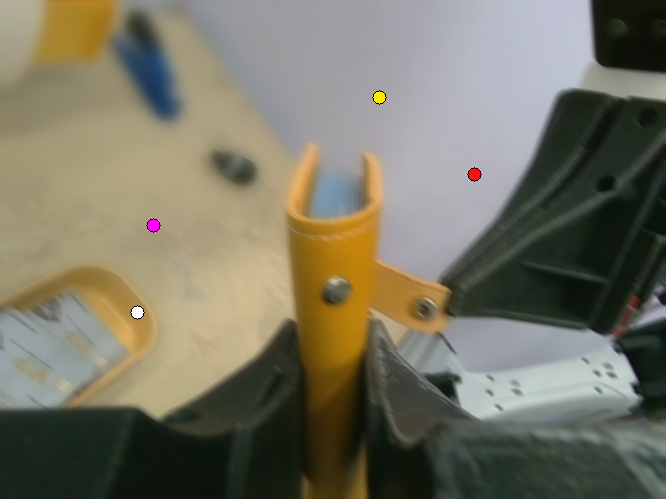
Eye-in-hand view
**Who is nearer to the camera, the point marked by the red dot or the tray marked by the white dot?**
The tray marked by the white dot, it seems.

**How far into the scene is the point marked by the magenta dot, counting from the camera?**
The depth is 55.1 centimetres.

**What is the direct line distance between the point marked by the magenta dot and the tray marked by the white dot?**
13.9 centimetres

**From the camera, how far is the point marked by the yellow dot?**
The depth is 73.8 centimetres.

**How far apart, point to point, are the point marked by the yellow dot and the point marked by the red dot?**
The distance is about 20.2 centimetres.

